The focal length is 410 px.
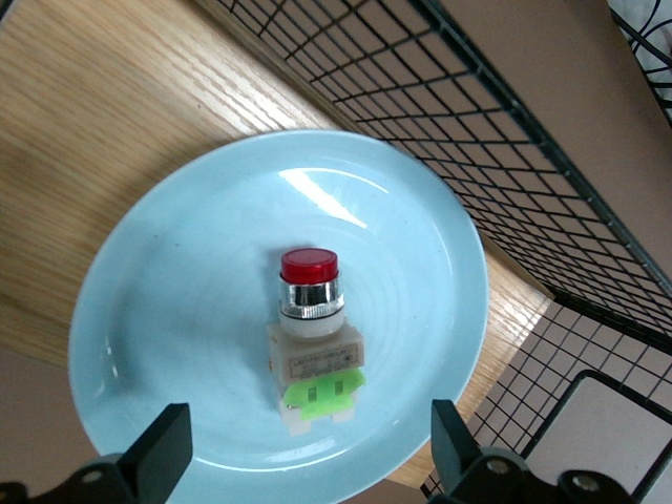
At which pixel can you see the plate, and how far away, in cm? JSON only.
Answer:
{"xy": [190, 273], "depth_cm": 16.8}

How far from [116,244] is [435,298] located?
0.150 m

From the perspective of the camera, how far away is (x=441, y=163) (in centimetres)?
16.3

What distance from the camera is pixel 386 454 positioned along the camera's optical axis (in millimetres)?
220

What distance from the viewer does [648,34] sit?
0.425 meters

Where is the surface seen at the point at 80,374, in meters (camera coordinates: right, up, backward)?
(-0.094, -0.043, -0.147)

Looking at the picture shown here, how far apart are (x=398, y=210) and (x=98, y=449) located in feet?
0.512

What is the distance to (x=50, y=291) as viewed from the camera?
15.4 cm

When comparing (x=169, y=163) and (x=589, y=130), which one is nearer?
(x=169, y=163)

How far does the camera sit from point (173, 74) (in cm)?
14.9

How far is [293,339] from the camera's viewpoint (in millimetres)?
169

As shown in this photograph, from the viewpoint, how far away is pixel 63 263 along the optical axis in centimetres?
15.3

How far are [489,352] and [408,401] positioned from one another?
0.062 meters

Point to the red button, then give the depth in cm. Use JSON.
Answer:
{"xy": [310, 340], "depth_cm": 16.8}

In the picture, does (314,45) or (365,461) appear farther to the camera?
(365,461)

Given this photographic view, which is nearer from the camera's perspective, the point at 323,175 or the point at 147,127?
the point at 147,127

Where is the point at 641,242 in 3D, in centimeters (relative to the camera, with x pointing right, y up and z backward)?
(39.6, 1.9, -52.9)

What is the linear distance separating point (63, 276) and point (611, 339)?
0.873ft

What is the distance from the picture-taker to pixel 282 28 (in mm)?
139
